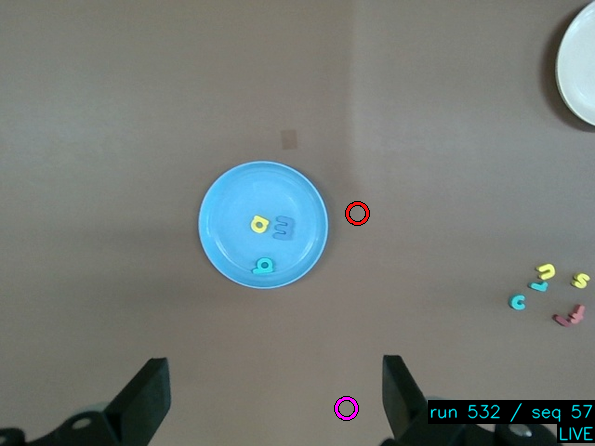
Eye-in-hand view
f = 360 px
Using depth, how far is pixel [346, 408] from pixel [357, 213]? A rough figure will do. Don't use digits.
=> thirteen inches
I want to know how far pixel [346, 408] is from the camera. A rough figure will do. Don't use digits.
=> twenty-four inches
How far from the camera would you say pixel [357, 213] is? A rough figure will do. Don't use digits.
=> twenty-three inches
